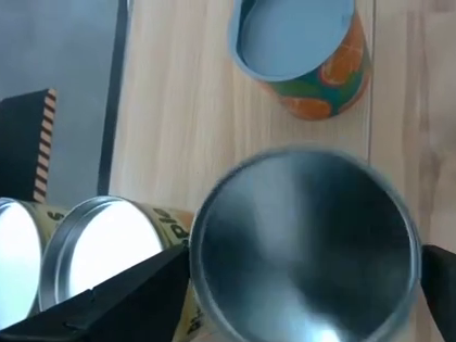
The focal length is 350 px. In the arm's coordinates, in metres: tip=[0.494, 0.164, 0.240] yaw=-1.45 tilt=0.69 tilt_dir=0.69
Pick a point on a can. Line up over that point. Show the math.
Can: at (8, 228)
Spot straight below the gripper: (307, 260)
Error right in the picture ≈ -0.150 m
Error up in the picture ≈ 0.018 m
Picture right, in the arm's axes = (cos(yaw), sin(yaw)) = (cos(-1.45), sin(-1.45)) = (0.121, -0.993)
Picture up, in the arm's axes = (-sin(yaw), cos(yaw)) = (0.993, 0.121)
Move = error right × picture right + error up × picture up = -0.150 × (0.121, -0.993) + 0.018 × (0.993, 0.121) = (0.000, 0.151) m
New position = tip + move = (0.494, 0.164) + (0.000, 0.151) = (0.494, 0.315) m
Distance to move = √(0.000² + 0.151²) = 0.151 m
Lined up already (within 0.02 m)? 0.151 ≥ 0.02, so no
